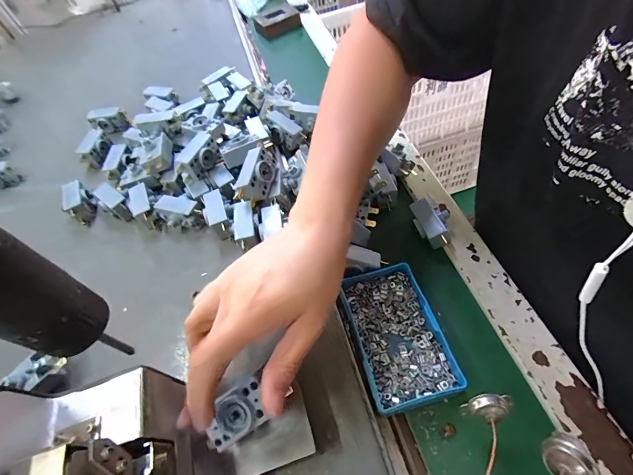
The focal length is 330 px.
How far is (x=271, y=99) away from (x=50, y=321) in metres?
0.382

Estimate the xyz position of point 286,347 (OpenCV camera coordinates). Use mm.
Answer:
(-19, 69, 209)

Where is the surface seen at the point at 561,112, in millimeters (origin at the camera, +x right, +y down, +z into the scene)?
(171, -87, 233)

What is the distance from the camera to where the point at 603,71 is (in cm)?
18.6

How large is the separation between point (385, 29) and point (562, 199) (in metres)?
0.199

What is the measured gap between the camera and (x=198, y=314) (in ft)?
0.765

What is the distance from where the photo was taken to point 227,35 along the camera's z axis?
0.747 m

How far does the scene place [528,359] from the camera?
0.898ft

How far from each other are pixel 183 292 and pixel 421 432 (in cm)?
24.5

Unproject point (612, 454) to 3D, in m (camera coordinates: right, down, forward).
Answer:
(0.205, 0.150, 0.232)

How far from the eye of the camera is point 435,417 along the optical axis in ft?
0.863

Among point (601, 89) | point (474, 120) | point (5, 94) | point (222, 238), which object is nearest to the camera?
point (601, 89)

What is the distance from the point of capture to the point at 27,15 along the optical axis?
96.4 centimetres

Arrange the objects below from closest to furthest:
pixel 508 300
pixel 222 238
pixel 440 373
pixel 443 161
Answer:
pixel 440 373 < pixel 508 300 < pixel 222 238 < pixel 443 161

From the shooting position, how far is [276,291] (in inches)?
8.17

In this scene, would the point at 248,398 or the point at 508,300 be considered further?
the point at 508,300

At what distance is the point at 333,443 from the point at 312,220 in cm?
16.0

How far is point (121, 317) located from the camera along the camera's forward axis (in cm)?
32.1

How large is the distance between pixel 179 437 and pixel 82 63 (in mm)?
809

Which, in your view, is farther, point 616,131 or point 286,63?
point 286,63

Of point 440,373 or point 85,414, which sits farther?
point 440,373

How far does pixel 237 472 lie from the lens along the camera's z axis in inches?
8.41

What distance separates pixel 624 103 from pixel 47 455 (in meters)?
0.357
